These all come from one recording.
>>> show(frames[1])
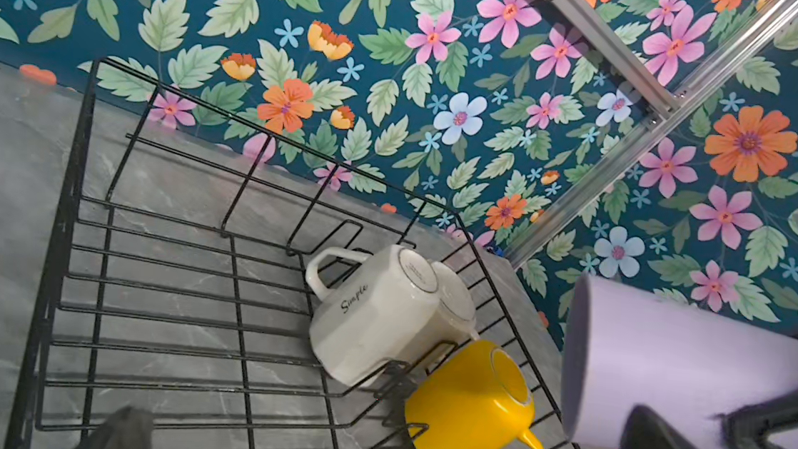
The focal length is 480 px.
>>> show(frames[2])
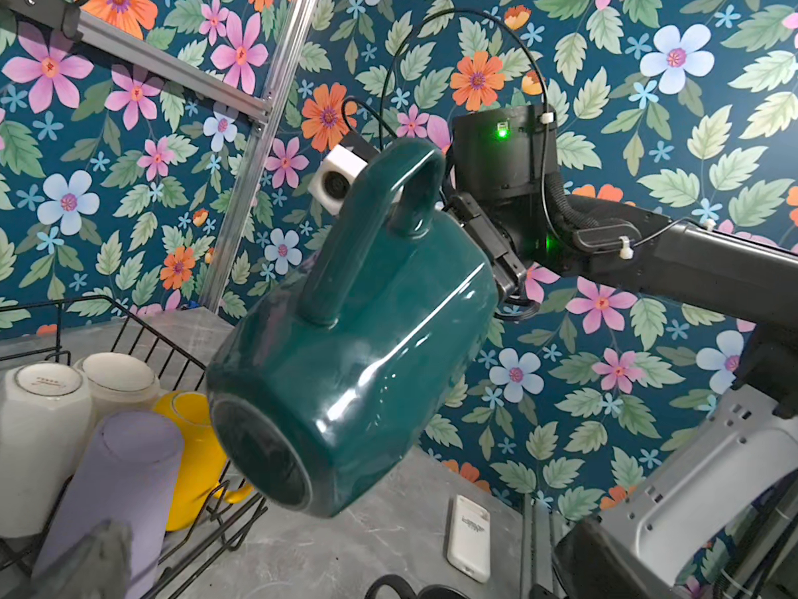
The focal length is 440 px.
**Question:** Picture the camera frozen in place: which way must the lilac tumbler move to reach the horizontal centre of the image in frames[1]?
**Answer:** Left.

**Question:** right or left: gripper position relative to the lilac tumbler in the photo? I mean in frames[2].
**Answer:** Right.

